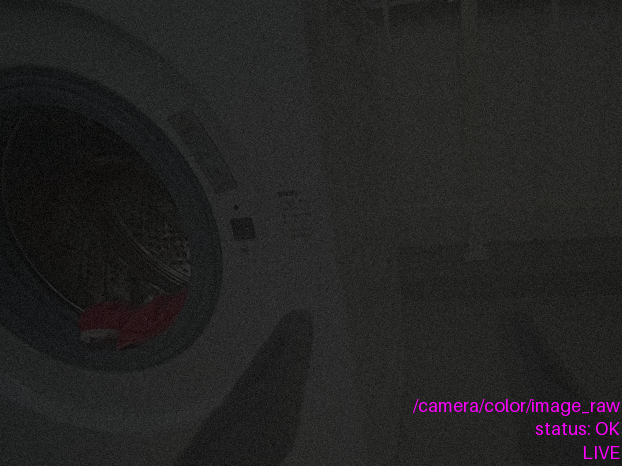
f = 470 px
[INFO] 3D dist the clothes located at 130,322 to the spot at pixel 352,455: 307 mm
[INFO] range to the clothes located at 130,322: 599 mm
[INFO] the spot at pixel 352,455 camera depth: 510 mm
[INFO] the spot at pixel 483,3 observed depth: 1069 mm
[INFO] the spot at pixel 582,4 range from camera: 1019 mm
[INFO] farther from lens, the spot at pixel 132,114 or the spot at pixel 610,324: The spot at pixel 610,324
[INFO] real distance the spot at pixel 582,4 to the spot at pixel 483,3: 232 mm
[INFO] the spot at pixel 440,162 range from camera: 1178 mm
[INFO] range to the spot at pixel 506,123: 1140 mm
